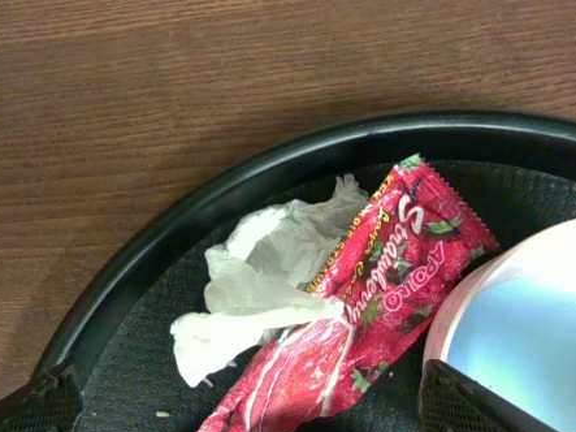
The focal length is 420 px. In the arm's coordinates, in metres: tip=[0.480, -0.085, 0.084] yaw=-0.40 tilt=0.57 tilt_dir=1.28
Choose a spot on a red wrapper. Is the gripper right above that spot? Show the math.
Red wrapper: pixel (415, 238)
Spot straight below the gripper: (261, 347)
Error right in the picture ≈ 0.058 m
Error up in the picture ≈ 0.040 m
Picture right, in the arm's axes = (cos(yaw), sin(yaw)) = (cos(-0.40), sin(-0.40)) = (0.921, -0.389)
Picture up, in the arm's axes = (-sin(yaw), cos(yaw)) = (0.389, 0.921)
Move = error right × picture right + error up × picture up = 0.058 × (0.921, -0.389) + 0.040 × (0.389, 0.921) = (0.069, 0.014) m
New position = tip + move = (0.480, -0.085) + (0.069, 0.014) = (0.549, -0.071) m
Length of the move = √(0.069² + 0.014²) = 0.070 m
Lined up (within 0.02 m)? 0.070 ≥ 0.02, so no
